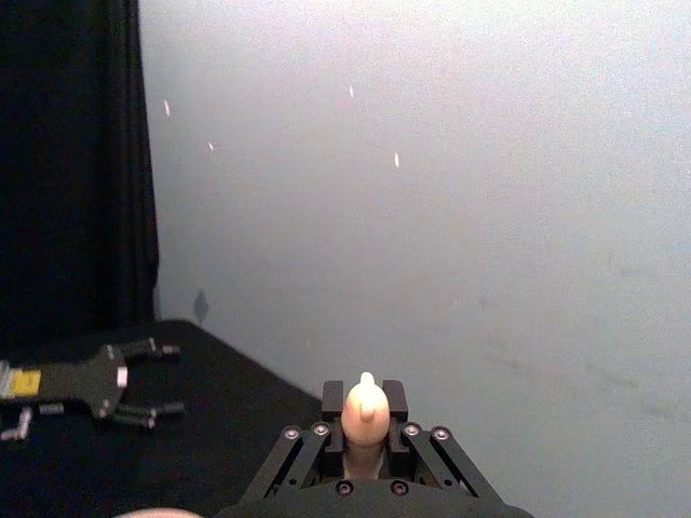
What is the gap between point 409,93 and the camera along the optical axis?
1.558 feet

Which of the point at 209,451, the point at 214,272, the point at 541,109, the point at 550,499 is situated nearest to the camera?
the point at 541,109

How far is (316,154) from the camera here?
591 mm

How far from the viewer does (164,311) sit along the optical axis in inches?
40.09

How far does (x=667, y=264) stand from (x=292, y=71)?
508mm

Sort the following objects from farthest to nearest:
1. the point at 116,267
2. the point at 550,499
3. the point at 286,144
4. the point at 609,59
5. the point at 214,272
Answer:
the point at 116,267
the point at 214,272
the point at 286,144
the point at 550,499
the point at 609,59

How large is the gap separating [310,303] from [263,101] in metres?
0.321

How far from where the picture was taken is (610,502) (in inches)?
14.91

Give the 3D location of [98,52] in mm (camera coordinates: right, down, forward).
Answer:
(-522, -443, 900)

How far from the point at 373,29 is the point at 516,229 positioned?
0.290m

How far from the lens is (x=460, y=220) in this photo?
1.480 feet

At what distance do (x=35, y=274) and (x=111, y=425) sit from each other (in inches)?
27.20

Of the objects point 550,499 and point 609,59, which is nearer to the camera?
point 609,59

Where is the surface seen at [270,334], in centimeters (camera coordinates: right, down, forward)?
(-12.2, 12.6, 71.8)

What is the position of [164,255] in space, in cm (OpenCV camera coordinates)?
(-41.2, -0.9, 98.0)

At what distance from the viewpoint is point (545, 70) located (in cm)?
37.3

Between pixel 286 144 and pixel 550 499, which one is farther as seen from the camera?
pixel 286 144

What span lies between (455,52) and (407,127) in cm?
9.0

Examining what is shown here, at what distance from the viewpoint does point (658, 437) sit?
1.141ft

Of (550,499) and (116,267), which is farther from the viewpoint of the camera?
(116,267)

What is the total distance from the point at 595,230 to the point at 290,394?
47.0 centimetres

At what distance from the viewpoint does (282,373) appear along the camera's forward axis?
0.707m

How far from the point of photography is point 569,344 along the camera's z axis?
0.388 metres
